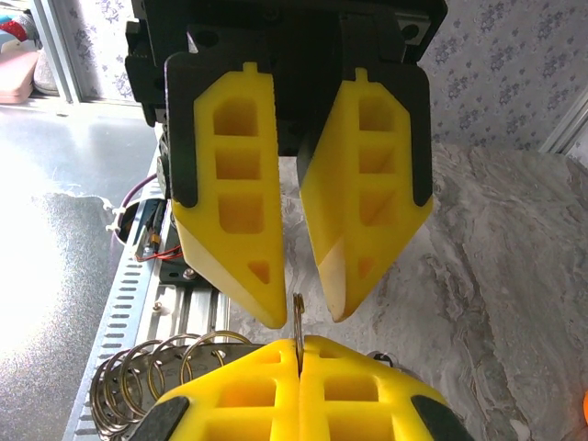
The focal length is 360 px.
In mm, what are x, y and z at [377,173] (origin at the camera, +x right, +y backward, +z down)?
(23, -101, -13)

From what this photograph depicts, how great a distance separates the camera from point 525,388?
0.384 metres

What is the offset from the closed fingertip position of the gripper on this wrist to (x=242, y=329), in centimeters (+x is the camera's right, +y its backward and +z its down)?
(-5.8, -29.4, 8.2)

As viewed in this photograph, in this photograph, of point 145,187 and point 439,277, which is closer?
point 439,277

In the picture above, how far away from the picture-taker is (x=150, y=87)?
0.390 ft

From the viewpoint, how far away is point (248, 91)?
9.0 cm

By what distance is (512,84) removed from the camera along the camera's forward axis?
71.8 centimetres

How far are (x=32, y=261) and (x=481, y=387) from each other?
0.518 meters

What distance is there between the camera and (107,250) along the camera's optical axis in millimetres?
435

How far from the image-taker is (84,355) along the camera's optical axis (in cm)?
34.6

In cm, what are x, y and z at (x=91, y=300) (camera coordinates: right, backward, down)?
(-22.1, -38.7, 8.7)

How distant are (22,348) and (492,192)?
70.3 cm

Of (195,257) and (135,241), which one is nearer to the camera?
(195,257)

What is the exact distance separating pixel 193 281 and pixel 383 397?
0.376m

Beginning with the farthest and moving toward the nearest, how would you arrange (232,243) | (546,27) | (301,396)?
(546,27) > (232,243) > (301,396)

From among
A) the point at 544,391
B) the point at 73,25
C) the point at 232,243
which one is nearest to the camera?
the point at 232,243

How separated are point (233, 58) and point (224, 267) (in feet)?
0.176

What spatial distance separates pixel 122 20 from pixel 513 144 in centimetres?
83.9

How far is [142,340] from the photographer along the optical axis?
365 millimetres

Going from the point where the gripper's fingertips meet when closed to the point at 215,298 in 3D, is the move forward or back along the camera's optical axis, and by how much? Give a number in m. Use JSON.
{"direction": "forward", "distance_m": 0.318}

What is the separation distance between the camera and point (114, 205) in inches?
19.08

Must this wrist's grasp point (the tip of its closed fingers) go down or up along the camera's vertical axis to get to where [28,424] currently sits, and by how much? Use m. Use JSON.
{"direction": "down", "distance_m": 0.137}

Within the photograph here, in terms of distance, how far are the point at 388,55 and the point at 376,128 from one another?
20mm

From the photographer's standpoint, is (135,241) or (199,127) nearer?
(199,127)

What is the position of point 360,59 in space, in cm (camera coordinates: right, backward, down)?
(1.8, -9.8, -4.5)

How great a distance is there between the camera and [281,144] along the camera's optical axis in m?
0.147

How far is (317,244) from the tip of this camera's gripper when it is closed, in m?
0.037
